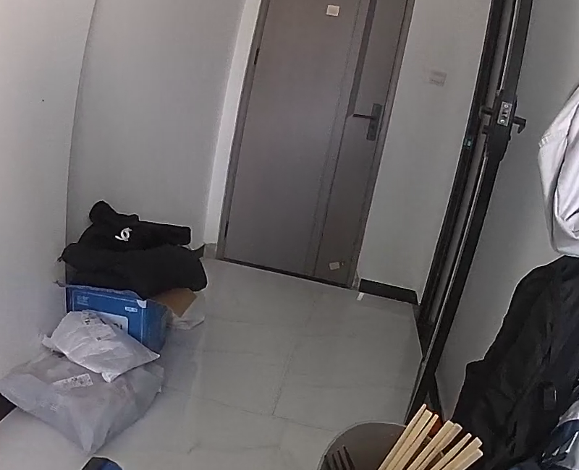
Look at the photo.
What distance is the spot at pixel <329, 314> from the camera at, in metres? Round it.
2.18 m
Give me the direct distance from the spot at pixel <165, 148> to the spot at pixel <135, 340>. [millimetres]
963 mm
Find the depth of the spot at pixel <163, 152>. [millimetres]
1912 mm
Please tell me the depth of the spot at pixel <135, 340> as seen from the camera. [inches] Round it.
50 in
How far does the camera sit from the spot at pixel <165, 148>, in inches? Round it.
76 in
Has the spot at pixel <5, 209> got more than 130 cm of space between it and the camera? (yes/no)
No
